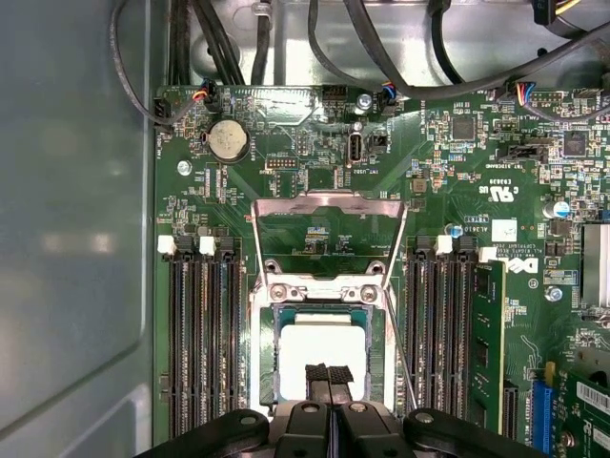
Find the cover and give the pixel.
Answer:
(325, 202)

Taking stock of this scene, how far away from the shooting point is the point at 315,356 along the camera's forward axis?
0.605ft

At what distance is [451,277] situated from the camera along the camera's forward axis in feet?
0.634

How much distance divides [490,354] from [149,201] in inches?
7.27

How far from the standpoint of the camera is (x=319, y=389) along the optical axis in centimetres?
13.7

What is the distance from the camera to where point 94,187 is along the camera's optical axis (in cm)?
15.1

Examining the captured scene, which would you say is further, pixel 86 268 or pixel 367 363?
pixel 367 363

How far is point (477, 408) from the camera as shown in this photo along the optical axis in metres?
0.186

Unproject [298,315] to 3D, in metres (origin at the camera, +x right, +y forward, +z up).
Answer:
(-0.003, 0.193, -0.042)

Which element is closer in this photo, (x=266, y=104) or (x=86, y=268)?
(x=86, y=268)

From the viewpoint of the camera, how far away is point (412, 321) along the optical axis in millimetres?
196

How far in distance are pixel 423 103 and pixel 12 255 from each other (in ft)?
0.614

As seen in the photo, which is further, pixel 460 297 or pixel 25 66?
pixel 460 297

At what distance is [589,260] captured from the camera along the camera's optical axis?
190 millimetres

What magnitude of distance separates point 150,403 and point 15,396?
9.9cm

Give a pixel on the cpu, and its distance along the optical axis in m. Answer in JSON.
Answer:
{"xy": [318, 343], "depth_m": 0.190}

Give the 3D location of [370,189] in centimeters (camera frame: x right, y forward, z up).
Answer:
(3.4, 19.8, 2.3)

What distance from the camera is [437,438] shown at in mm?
100

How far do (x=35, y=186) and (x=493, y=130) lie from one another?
204mm
